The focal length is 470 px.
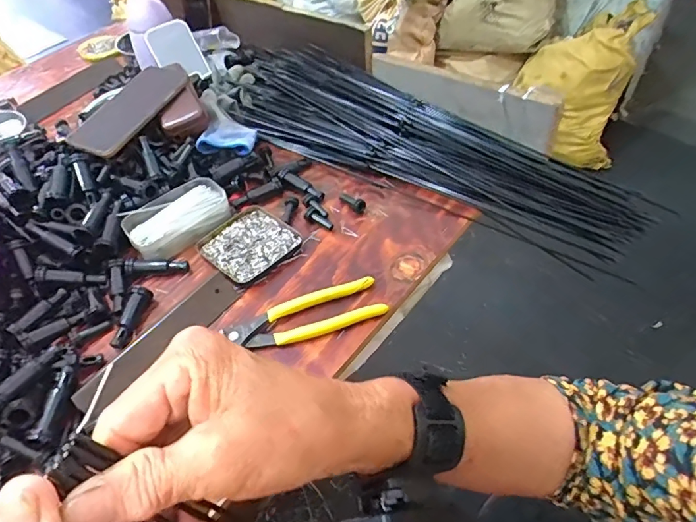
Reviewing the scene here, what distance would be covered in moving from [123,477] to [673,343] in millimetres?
1491

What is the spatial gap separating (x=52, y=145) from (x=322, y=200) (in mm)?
363

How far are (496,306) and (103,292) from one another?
3.546ft

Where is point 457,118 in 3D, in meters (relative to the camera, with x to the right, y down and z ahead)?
(0.149, -0.193, 0.632)

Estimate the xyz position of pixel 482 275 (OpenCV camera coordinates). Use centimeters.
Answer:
(37.9, 4.0, 131.5)

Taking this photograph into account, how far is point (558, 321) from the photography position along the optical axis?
1307mm

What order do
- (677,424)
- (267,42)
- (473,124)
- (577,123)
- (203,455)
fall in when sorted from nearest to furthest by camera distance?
(203,455) → (677,424) → (473,124) → (267,42) → (577,123)

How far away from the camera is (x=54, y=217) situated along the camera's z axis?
1.729 feet

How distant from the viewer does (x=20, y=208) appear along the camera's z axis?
1.697 ft

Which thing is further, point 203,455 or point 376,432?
point 376,432

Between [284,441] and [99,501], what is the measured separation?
71 millimetres

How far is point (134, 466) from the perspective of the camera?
182 millimetres

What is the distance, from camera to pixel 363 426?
215 mm

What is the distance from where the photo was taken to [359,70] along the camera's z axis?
27.06 inches

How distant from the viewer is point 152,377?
0.633ft

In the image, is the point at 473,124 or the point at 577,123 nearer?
the point at 473,124

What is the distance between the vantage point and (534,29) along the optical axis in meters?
1.359

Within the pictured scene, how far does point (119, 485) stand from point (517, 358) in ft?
4.481

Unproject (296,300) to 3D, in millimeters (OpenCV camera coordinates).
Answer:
(-53, 41, 484)

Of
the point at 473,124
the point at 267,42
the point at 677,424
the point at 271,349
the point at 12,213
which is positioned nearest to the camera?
the point at 677,424

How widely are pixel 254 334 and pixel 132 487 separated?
0.950 feet

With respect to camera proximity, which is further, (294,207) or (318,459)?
(294,207)

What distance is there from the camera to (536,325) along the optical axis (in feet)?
4.403
